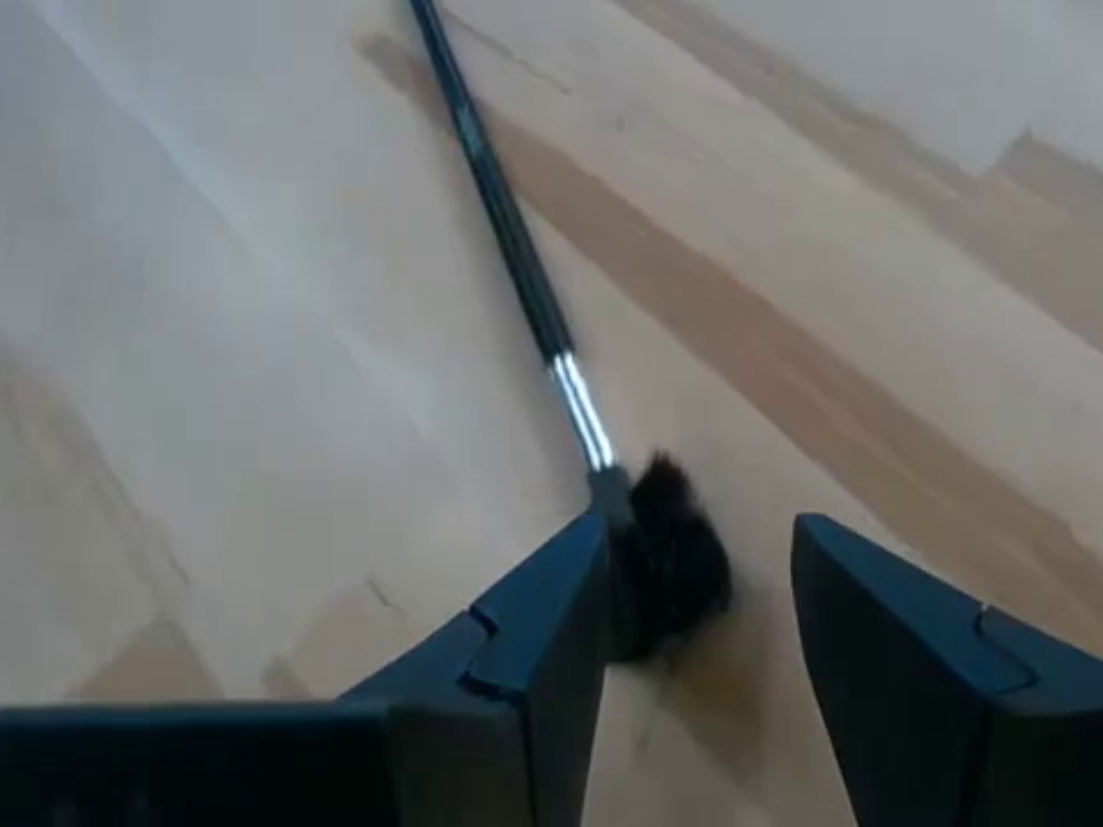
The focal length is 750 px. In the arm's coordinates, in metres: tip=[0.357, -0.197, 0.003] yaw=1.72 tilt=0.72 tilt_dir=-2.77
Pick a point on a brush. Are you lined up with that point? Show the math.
Brush: at (665, 550)
Where the gripper would land if lowered vertically: (719, 557)
Gap right in the picture: about -0.009 m
Gap up in the picture: about 0.000 m
Picture right, in the arm's axes = (cos(yaw), sin(yaw)) = (cos(1.72), sin(1.72)) = (-0.149, 0.989)
Picture up, in the arm's axes = (-sin(yaw), cos(yaw)) = (-0.989, -0.149)
Move = gap right * picture right + gap up * picture up = -0.009 * (-0.149, 0.989) + 0.000 * (-0.989, -0.149) = (0.001, -0.009) m
Goal = tip + move = (0.357, -0.197) + (0.001, -0.009) = (0.358, -0.206) m
Distance to move = sqrt(0.001^2 + (-0.009)^2) = 0.009 m
Lined up (within 0.02 m)? 0.009 < 0.02, so yes
